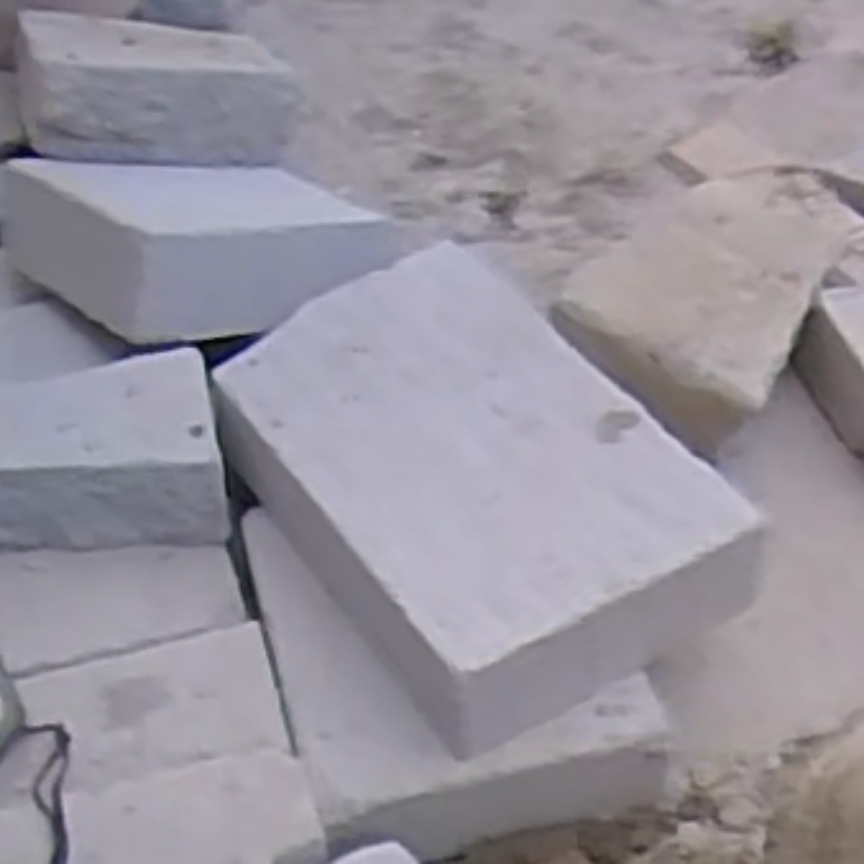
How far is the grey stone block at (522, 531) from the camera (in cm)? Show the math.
Edges: (337, 287), (634, 671)
True size ≈ 28.9 cm
Size in the image = sqrt((634 - 337)^2 + (671 - 287)^2) = 485 px
Focal length ≈ 1470 px
Distance from the camera = focal length * true size / size in the image = 1470 * 28.9 / 485 = 87.6 cm
